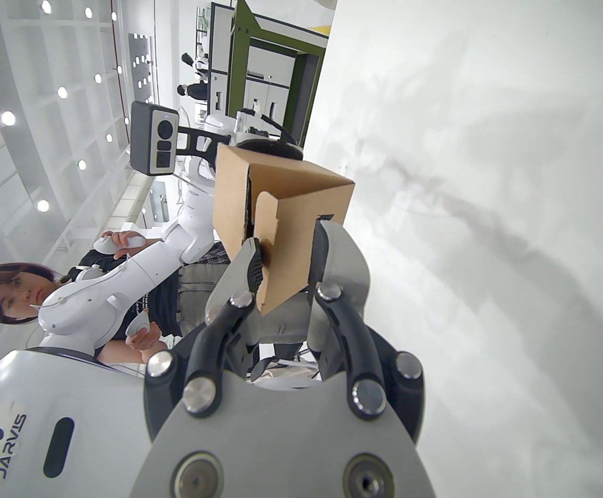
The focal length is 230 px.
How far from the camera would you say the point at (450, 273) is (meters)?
Approx. 0.231 m

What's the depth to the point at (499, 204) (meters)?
Approx. 0.185 m

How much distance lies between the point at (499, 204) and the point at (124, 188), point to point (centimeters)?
Approx. 688.1 cm

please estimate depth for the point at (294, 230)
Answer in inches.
Approx. 5.9 in

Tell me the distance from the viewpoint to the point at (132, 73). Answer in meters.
Approx. 4.996 m

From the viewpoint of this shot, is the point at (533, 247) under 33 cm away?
Yes

